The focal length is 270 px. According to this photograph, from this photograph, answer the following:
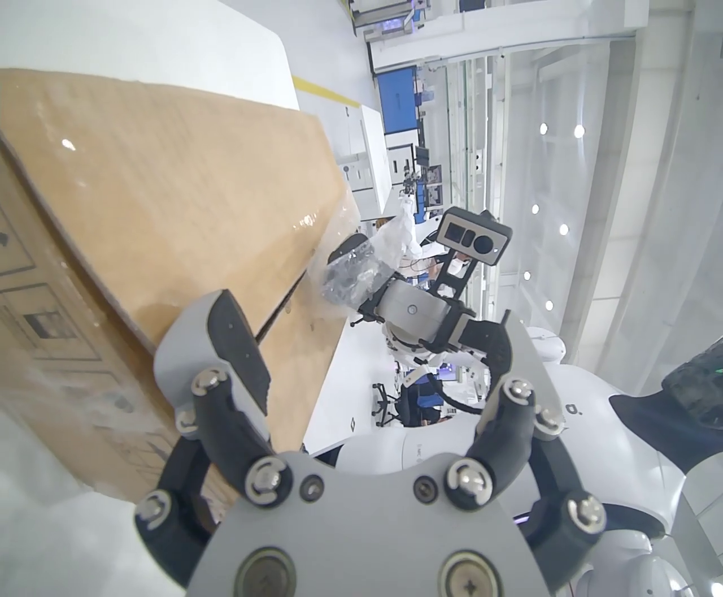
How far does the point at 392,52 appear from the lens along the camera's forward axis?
192.14 inches

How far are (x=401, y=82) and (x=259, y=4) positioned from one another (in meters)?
4.635

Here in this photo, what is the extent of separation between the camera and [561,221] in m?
5.502

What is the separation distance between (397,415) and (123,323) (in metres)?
4.288

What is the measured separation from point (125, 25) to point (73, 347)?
34.6 cm

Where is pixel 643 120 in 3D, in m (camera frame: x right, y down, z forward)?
(3.838, -2.493, 3.368)

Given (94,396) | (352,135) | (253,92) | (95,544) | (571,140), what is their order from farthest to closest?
1. (571,140)
2. (352,135)
3. (253,92)
4. (95,544)
5. (94,396)

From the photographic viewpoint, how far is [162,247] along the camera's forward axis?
109 mm

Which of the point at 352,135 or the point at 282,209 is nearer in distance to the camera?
the point at 282,209

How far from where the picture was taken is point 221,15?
0.370m

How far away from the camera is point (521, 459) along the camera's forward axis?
0.203ft

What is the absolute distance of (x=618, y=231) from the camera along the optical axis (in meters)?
4.276

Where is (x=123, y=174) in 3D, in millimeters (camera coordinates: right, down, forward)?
(-92, -46, 95)

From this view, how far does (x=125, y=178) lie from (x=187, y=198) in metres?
0.028

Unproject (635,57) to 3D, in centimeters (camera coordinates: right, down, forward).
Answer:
(362.9, -327.7, 312.4)

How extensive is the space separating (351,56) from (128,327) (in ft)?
17.540

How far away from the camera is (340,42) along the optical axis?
3466 mm

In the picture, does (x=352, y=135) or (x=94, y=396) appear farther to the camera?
(x=352, y=135)

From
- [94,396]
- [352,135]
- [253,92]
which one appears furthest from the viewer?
[352,135]

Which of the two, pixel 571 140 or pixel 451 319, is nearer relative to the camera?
pixel 451 319

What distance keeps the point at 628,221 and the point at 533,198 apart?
85.06 inches

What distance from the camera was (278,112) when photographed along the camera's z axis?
21.4 centimetres

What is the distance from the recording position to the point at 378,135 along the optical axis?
188.0cm
